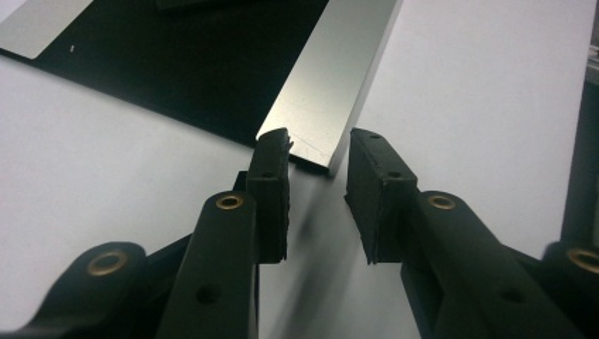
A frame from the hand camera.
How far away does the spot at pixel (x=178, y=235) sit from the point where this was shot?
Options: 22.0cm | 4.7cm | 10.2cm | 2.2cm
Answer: 10.2cm
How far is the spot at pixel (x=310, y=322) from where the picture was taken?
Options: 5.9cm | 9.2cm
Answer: 9.2cm
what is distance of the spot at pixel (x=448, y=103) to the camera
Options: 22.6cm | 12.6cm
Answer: 12.6cm
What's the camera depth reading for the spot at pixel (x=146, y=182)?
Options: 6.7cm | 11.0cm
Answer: 11.0cm
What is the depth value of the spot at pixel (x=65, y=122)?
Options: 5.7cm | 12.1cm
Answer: 12.1cm
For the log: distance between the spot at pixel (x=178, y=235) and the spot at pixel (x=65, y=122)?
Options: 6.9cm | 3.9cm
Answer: 6.9cm
